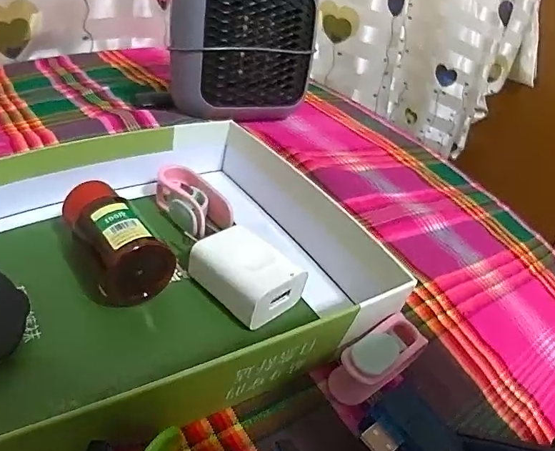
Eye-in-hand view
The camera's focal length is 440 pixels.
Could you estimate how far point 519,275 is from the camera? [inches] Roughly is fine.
roughly 11in
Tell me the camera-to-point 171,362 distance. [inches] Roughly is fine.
roughly 6in
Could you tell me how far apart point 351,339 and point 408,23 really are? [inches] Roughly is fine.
roughly 34in
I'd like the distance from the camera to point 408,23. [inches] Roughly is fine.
roughly 33in
